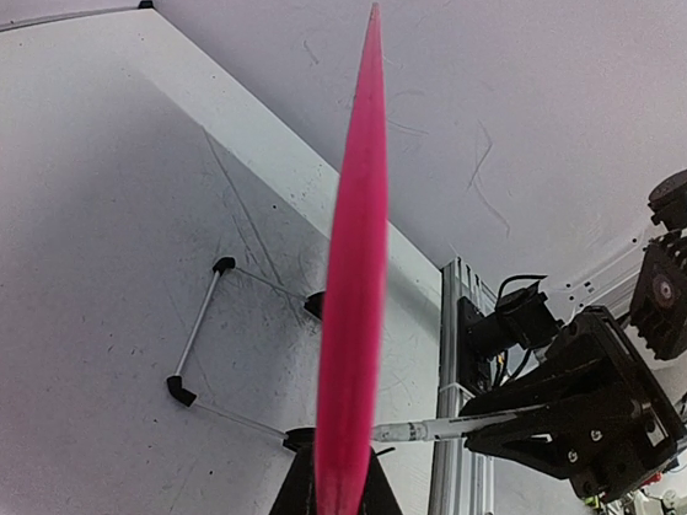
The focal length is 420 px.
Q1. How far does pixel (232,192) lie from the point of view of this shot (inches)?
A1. ~18.5 in

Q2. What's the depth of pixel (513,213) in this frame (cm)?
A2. ~69.6 cm

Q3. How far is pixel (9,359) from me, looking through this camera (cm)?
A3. ~20.3 cm

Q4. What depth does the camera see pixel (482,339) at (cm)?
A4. ~60.7 cm

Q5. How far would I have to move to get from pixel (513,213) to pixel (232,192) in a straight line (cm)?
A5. ~48.4 cm

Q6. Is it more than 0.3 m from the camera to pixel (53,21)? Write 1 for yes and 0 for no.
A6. 1

